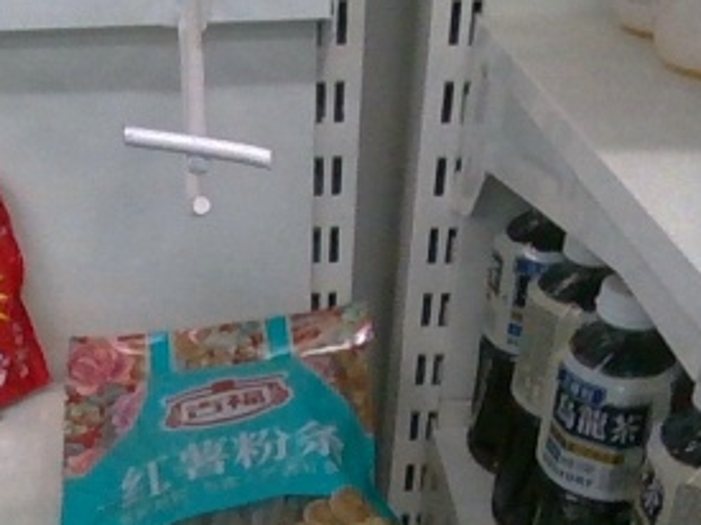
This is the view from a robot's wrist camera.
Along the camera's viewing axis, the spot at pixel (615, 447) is 51.7 cm out.
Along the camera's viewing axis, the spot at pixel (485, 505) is 67.9 cm out.
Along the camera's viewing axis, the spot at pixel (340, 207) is 67.1 cm out.
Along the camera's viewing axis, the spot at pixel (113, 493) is 54.7 cm out.
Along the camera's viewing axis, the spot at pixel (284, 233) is 66.4 cm out.
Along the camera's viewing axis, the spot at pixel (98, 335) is 66.8 cm out.
